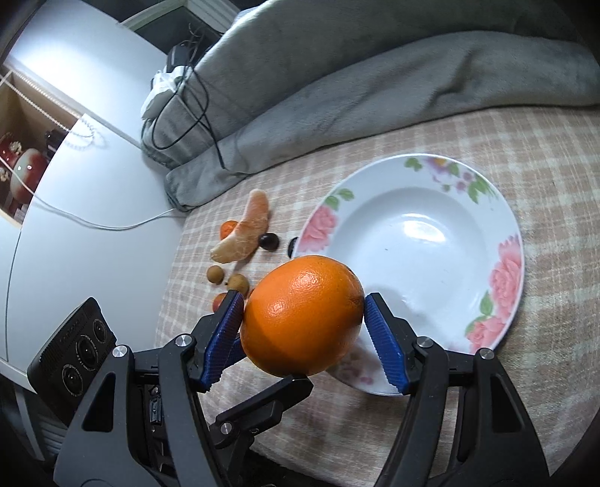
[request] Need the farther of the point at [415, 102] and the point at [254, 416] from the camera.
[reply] Probably the point at [415, 102].
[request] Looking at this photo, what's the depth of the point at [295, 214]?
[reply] It's roughly 27.4 cm from the lens.
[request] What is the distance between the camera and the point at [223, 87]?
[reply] 27.5 cm.
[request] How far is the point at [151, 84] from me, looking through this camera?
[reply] It's 33.5 cm away.
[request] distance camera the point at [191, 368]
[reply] Estimated at 6.3 cm.
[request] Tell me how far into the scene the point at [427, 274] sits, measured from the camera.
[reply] Around 14.9 cm.
